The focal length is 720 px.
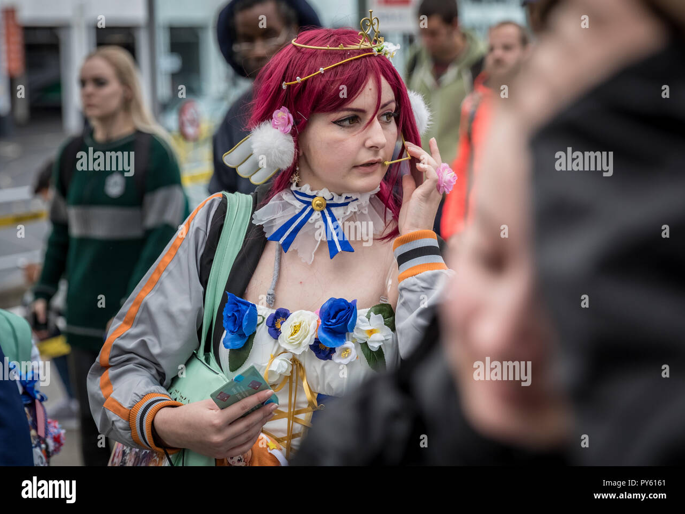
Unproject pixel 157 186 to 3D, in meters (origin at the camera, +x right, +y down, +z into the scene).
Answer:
(-0.72, -0.28, 2.80)

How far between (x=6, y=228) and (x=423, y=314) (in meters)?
8.22

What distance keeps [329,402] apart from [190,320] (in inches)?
15.3

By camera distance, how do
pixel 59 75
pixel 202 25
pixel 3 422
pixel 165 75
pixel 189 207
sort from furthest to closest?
pixel 59 75 → pixel 165 75 → pixel 202 25 → pixel 189 207 → pixel 3 422

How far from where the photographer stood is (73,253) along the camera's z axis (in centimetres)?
299

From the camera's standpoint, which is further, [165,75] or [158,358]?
[165,75]

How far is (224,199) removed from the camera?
1.81m

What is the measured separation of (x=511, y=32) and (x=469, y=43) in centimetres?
31

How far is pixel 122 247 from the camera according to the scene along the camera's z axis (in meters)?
2.85

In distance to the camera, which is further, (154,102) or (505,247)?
(154,102)

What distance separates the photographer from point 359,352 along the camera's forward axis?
1.64 metres

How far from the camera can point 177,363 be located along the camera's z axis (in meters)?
1.74

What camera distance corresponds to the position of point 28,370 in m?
1.96

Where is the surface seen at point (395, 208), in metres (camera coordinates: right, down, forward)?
(0.13, -0.12, 1.81)

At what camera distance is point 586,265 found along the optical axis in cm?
36

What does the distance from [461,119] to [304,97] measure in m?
1.58

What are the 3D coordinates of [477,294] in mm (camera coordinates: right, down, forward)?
(81, 23, 432)

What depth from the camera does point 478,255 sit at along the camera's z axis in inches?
17.4

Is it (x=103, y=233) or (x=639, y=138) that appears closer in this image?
(x=639, y=138)

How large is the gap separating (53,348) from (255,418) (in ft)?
9.31

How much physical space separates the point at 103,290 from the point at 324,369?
1.54 meters

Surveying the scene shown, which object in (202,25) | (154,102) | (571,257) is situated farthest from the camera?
(202,25)

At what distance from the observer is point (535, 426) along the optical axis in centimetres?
44
